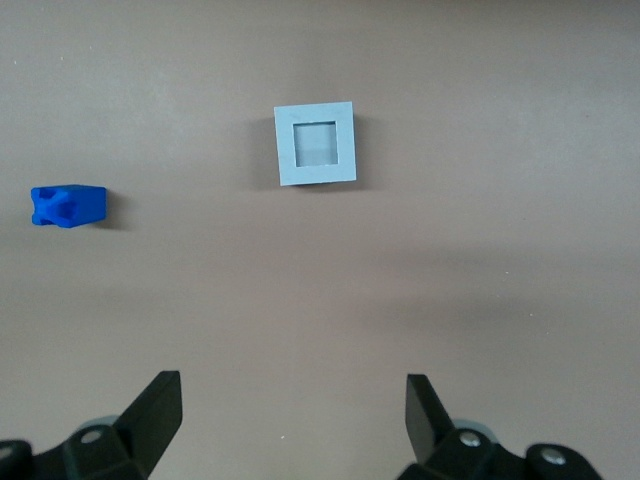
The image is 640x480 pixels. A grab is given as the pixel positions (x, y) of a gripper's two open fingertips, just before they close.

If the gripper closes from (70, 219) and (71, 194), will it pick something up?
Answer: No

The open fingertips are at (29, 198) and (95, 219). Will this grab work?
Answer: Yes

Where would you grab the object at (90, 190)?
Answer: [[56, 230], [71, 181]]

